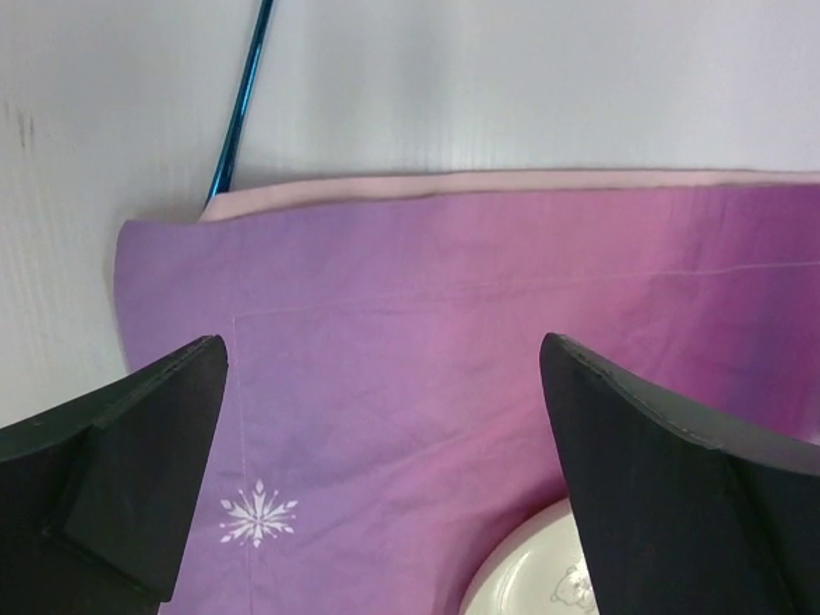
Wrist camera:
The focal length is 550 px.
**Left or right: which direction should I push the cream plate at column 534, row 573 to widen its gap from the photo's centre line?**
right

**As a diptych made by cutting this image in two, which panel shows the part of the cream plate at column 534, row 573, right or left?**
right

